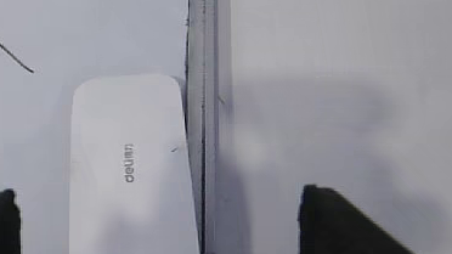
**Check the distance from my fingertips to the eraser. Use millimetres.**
The eraser is located 182 millimeters from the end effector's fingertips.

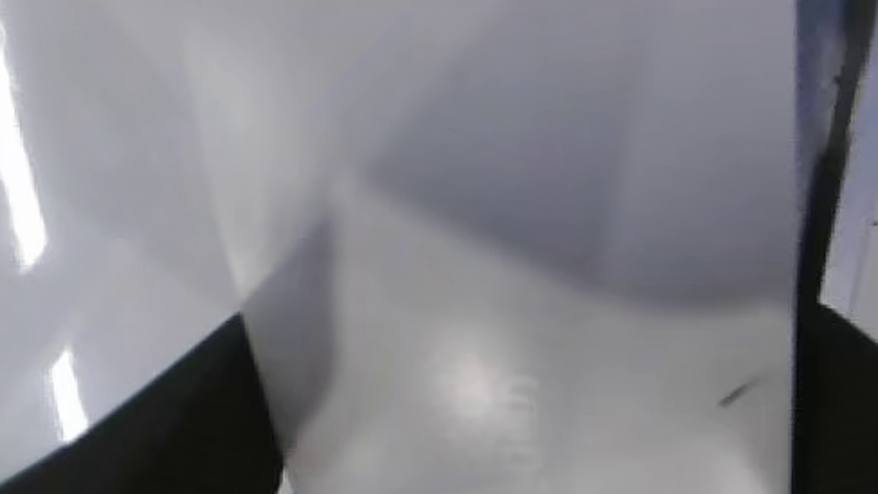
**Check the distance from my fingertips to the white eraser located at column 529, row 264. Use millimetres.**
The white eraser located at column 529, row 264 is located 24 millimeters from the end effector's fingertips.

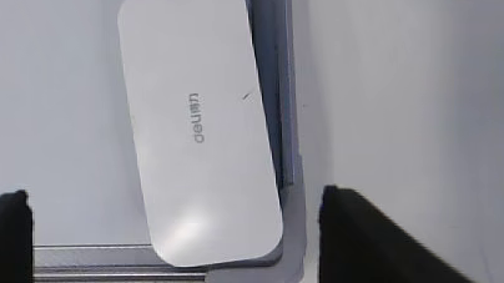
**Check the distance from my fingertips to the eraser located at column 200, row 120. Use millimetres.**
The eraser located at column 200, row 120 is located 163 millimeters from the end effector's fingertips.

